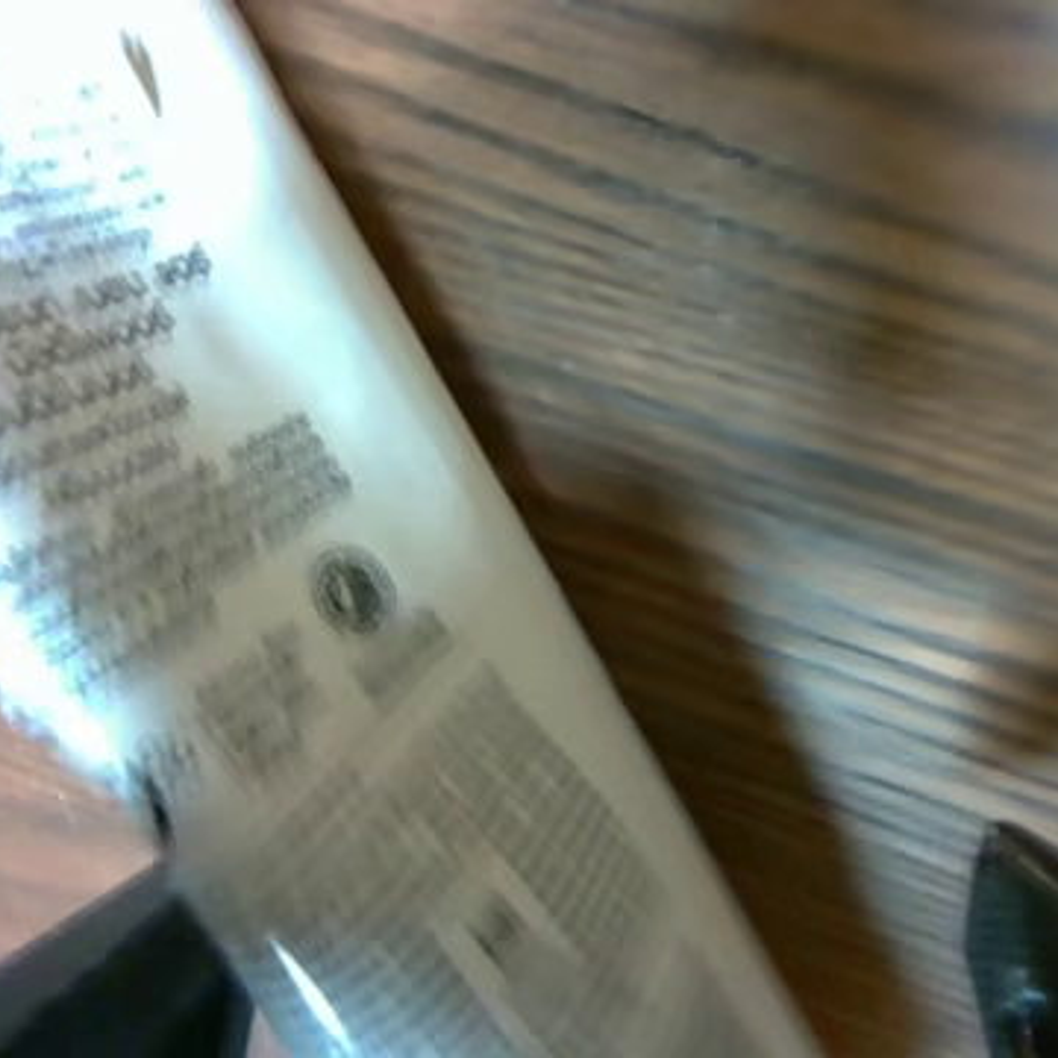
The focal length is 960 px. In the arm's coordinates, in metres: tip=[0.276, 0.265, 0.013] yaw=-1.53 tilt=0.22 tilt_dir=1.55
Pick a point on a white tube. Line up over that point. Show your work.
White tube: at (66, 395)
Going straight down, the gripper lands at: (648, 763)
Gap right in the picture ≈ -0.039 m
Gap up in the picture ≈ 0.051 m
Picture right, in the arm's axes = (cos(yaw), sin(yaw)) = (cos(-1.53), sin(-1.53)) = (0.041, -0.999)
Picture up, in the arm's axes = (-sin(yaw), cos(yaw)) = (0.999, 0.041)
Move = gap right × picture right + gap up × picture up = -0.039 × (0.041, -0.999) + 0.051 × (0.999, 0.041) = (0.049, 0.041) m
Goal = tip + move = (0.276, 0.265) + (0.049, 0.041) = (0.325, 0.306) m
Distance to move = √(0.049² + 0.041²) = 0.064 m
Lined up already (within 0.02 m)? 0.064 ≥ 0.02, so no
